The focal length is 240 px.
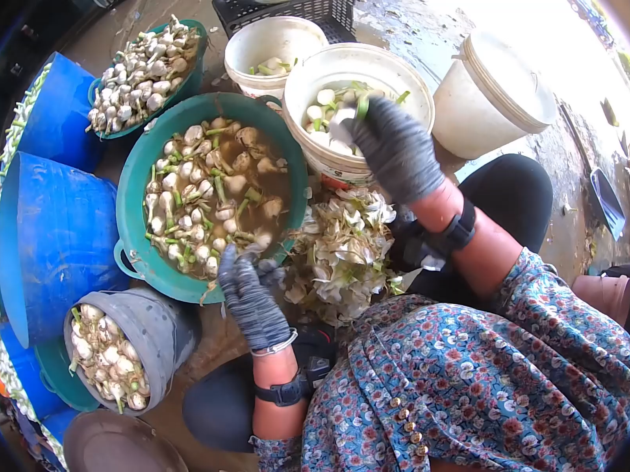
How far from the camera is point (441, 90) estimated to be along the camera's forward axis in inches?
20.85

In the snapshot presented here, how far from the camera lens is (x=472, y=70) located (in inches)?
14.20

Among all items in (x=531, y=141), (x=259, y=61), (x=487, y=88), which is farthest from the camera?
(x=531, y=141)

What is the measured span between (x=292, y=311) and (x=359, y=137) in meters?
0.562

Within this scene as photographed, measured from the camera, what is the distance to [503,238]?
23.5 cm

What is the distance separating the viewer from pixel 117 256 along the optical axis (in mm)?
468

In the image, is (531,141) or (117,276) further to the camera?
(531,141)

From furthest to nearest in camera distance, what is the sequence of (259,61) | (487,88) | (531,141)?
1. (531,141)
2. (259,61)
3. (487,88)

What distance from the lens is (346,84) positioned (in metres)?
0.528

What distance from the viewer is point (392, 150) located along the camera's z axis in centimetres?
22.4

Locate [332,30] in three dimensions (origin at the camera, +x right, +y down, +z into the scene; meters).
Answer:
(0.066, -0.788, 0.675)

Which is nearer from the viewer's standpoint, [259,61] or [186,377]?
[259,61]

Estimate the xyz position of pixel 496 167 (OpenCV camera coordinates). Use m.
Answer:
(0.287, -0.110, 0.292)

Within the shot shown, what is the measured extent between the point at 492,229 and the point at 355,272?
337mm

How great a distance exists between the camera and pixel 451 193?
0.805 ft

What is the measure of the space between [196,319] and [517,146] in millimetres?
1347

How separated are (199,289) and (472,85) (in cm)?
83.4

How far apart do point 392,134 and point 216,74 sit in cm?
82.2

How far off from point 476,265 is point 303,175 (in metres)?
0.395

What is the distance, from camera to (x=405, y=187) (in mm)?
238

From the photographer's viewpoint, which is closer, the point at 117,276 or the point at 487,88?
the point at 487,88

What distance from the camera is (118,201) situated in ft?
1.671

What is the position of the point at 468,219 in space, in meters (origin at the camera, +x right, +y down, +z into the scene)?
(0.175, -0.020, 0.237)
